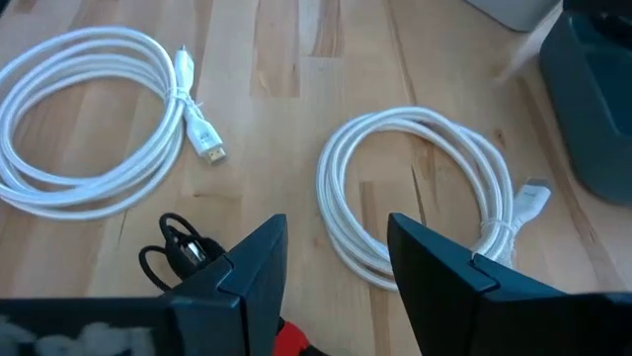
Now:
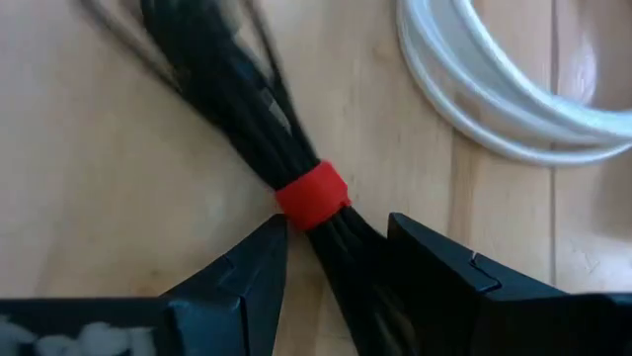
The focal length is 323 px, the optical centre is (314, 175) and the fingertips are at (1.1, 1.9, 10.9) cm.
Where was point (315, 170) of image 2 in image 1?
[283, 329]
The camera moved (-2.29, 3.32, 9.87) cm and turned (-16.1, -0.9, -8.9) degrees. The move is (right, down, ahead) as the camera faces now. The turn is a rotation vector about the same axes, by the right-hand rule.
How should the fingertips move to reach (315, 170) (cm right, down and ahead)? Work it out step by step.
In image 1: (283, 329)
Lens distortion: small
Corrected for the turn = (283, 329) rotated by (16.1, 0.9, 8.9) degrees = (276, 223)
Disparity in y = 223 − 170 = 53 px
Pixels from centre = 223 − 175 = 48 px
Depth = (focal length × move down − pixels from centre × move ahead) ÷ disparity = (323 × 3.32 − 48 × 9.87) ÷ 53 = (1072.36 − 473.76) ÷ 53 = 598.6 ÷ 53 = 11.3 cm
Right of the camera = (x − centre x) × depth ÷ focal length = (315 − 314) × 11.3 ÷ 323 = 0.0 cm
Down from the camera = (y − centre y) × depth ÷ focal length = (170 − 175) × 11.3 ÷ 323 = -0.2 cm
Offset = (right, down, depth) − fingertips = (0.0, -0.2, 11.3) − (1.1, 1.9, 10.9) = (-1.1, -2.1, 0.4) cm
Between the fingers? maybe
